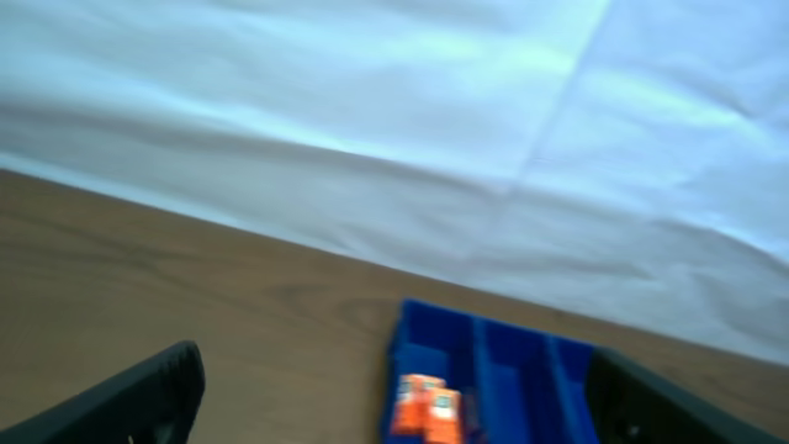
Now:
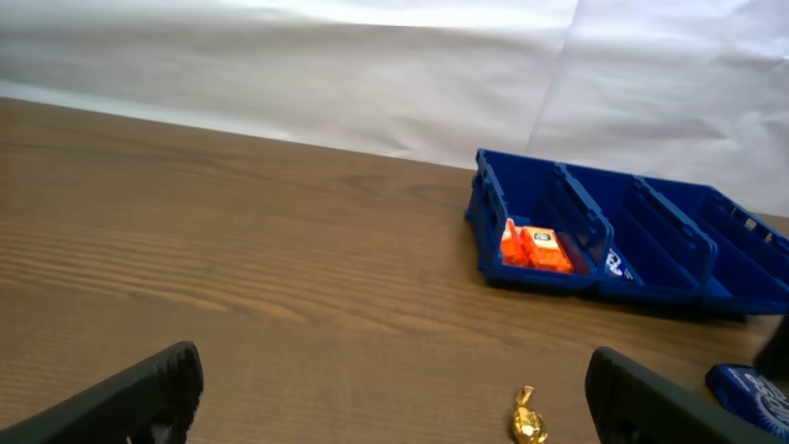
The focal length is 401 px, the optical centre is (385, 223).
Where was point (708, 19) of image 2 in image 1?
[650, 188]
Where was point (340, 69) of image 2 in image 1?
[288, 177]
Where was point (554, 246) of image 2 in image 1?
[451, 415]
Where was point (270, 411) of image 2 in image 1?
out of view
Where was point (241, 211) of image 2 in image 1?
[166, 341]
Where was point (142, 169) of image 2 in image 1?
[76, 275]
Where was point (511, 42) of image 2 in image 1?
[458, 181]
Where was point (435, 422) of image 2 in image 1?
out of view
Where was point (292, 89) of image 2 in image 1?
[240, 185]
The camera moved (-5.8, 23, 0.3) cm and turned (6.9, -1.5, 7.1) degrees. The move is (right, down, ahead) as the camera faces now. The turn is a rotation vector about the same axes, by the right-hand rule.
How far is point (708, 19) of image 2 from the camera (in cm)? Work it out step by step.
In image 1: (650, 188)
Lens distortion: small
Corrected for the turn = (650, 188) rotated by (-6.9, 1.5, -7.1) degrees = (660, 203)
Shift in y = 203 - 19 = 184 px
Pixels from centre = 203 - 223 = -20 px
Depth = (focal length × move down - pixels from centre × move ahead) / shift = (401 × 23 - (-20) × 0.3) / 184 = (9223 - (-6)) / 184 = 9229 / 184 = 50.2 cm
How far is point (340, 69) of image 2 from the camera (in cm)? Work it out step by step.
In image 1: (288, 177)
Lens distortion: small
Corrected for the turn = (288, 177) rotated by (-6.9, 1.5, -7.1) degrees = (298, 237)
Shift in y = 237 - 69 = 168 px
Pixels from centre = 237 - 223 = 14 px
Depth = (focal length × move down - pixels from centre × move ahead) / shift = (401 × 23 - 14 × 0.3) / 168 = (9223 - 4.2) / 168 = 9218.8 / 168 = 54.9 cm
